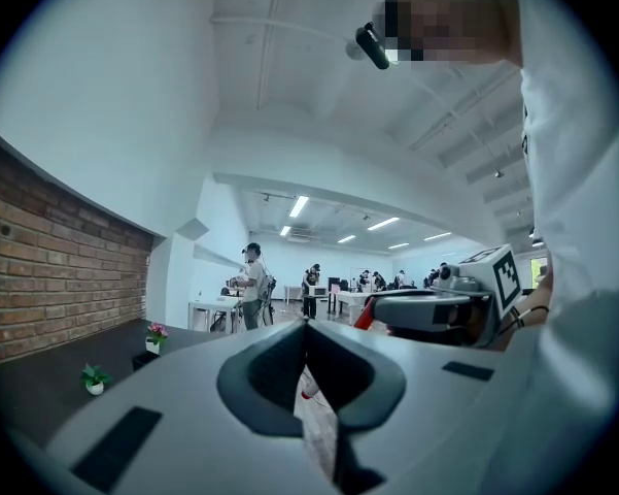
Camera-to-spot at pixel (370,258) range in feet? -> Approximately 17.4 ft.
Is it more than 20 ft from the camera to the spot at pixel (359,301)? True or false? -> False.
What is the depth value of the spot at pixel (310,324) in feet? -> Approximately 0.3 ft.
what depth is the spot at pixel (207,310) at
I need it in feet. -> Approximately 7.2 ft.
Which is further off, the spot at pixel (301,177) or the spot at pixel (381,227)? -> The spot at pixel (381,227).
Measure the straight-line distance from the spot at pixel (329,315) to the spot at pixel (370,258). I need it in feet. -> Approximately 7.9 ft.
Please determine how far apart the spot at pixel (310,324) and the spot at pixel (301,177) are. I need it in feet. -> Approximately 5.4 ft.
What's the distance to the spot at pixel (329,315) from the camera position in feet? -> Approximately 15.0 ft.
